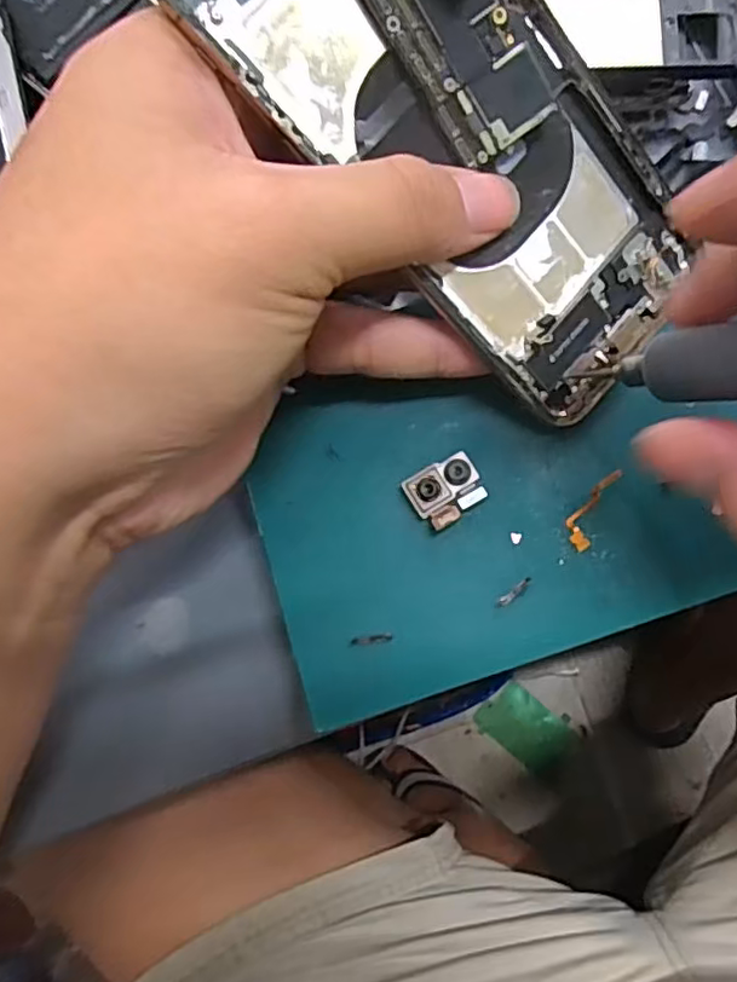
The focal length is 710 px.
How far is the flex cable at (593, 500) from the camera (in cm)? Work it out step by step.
Endpoints: (617, 469), (579, 552)
Physical size ≈ 2.4 cm
Size in pixels = sqrt((617 - 579)^2 + (552 - 469)^2) = 91 px
Distance = focal length * physical size / size in pixels = 710 * 2.4 / 91 = 18.7 cm
